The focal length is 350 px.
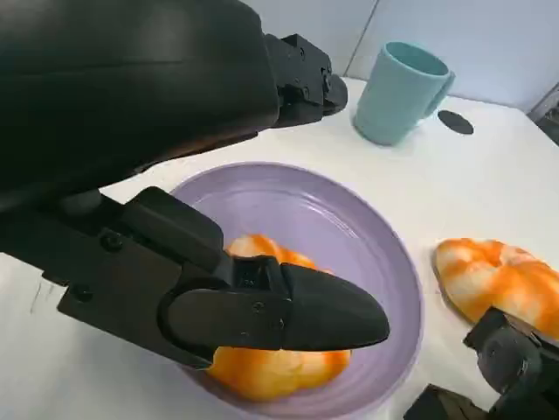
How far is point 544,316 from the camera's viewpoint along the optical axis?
0.253 metres

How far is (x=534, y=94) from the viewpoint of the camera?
583 mm

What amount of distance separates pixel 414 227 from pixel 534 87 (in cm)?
43.1

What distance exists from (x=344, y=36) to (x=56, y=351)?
17.80 inches

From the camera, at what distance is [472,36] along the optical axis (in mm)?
471

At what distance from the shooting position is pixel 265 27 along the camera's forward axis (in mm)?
428

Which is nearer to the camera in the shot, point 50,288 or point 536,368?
point 536,368

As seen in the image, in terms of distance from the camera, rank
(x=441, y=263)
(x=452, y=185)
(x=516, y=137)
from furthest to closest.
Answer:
1. (x=516, y=137)
2. (x=452, y=185)
3. (x=441, y=263)

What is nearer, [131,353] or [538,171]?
[131,353]

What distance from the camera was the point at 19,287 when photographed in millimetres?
211

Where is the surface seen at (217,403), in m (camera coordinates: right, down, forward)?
(-0.034, 0.098, 0.173)

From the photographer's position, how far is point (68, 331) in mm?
203

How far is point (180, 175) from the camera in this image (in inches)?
12.08

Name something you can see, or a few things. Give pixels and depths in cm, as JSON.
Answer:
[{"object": "plate", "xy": [349, 227], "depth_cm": 30.2}, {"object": "bread", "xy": [262, 372], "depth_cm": 18.2}]

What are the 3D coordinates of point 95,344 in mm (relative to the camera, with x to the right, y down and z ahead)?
(-112, 79, 202)

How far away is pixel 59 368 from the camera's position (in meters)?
0.189

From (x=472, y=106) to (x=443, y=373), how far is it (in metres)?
0.473

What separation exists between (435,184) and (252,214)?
23.3 centimetres
